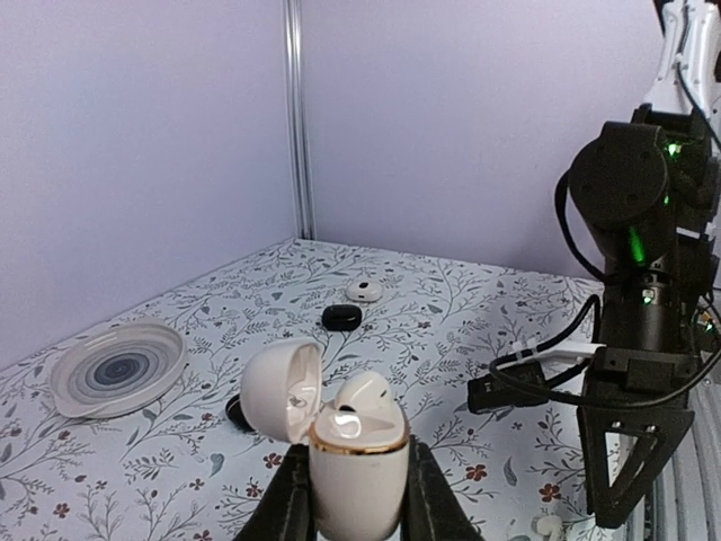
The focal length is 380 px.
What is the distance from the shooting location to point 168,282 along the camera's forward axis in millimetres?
650

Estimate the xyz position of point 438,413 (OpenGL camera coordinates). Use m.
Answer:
(0.078, -0.141, -0.341)

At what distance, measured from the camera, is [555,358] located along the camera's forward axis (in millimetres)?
212

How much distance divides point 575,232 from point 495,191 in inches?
6.79

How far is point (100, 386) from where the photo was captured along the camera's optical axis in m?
0.360

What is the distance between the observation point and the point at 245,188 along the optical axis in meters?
0.782

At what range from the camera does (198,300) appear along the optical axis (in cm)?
60.4

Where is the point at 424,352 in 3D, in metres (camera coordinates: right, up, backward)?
(0.079, -0.103, -0.442)

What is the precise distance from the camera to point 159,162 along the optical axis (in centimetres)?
59.3

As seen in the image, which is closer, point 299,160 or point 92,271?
point 92,271

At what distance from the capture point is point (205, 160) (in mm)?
680

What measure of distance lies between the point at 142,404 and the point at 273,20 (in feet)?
2.674

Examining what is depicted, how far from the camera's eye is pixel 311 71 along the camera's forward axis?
2.680ft

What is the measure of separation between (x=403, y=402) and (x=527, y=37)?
62.9 cm

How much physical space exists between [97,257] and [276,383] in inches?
23.68

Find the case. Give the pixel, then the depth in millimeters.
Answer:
[358,467], 66 millimeters

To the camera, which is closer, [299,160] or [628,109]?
[628,109]

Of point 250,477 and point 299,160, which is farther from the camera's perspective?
point 299,160
